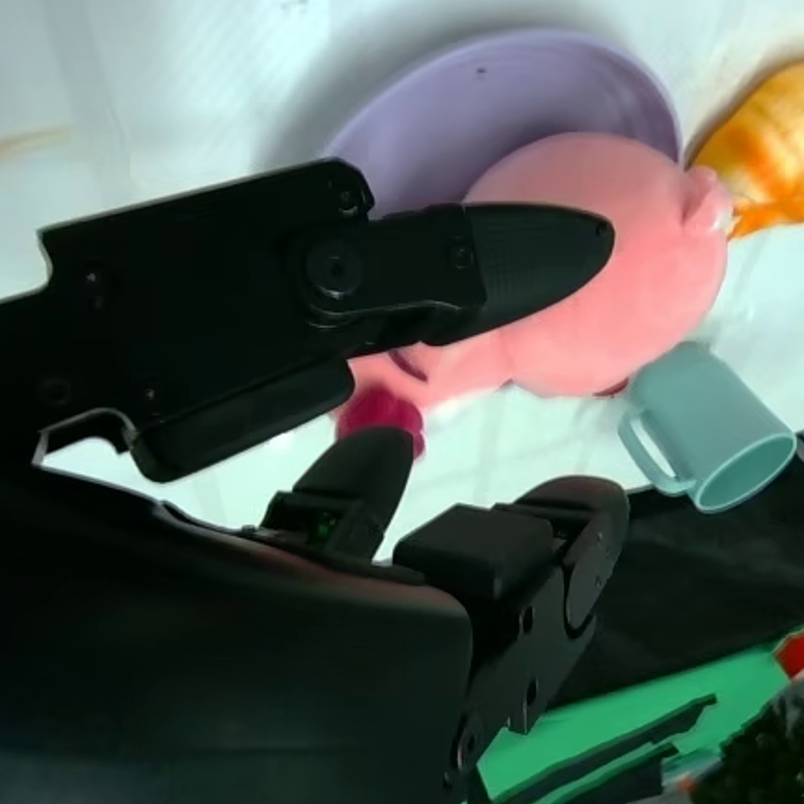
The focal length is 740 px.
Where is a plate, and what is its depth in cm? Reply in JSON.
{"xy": [507, 95], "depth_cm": 29.4}
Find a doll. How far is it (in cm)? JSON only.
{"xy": [609, 300], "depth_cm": 26.8}
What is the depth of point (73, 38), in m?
0.220
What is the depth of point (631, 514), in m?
0.884
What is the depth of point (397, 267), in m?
0.092
